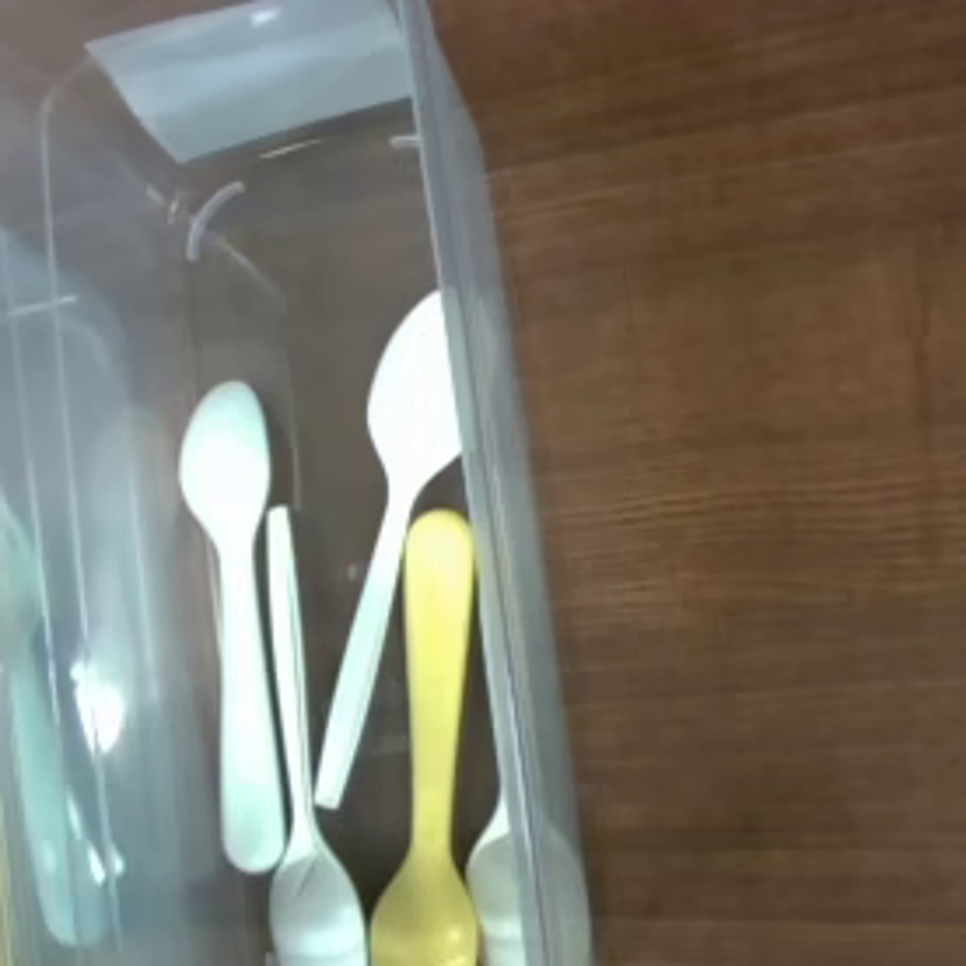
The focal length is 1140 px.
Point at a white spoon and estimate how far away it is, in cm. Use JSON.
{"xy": [225, 439], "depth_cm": 37.5}
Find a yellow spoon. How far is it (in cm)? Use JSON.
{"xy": [421, 922], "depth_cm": 34.0}
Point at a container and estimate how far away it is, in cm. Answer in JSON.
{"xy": [197, 208], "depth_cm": 39.1}
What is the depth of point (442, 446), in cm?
35.4
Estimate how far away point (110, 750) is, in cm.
34.6
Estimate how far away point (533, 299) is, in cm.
36.3
